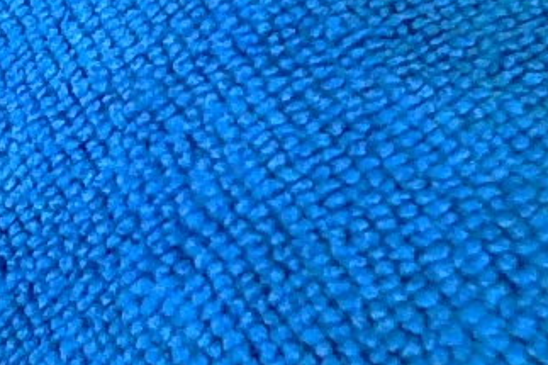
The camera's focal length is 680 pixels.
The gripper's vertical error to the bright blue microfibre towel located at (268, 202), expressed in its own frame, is 3.3 cm up.
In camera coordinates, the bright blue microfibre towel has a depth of 6.6 cm.
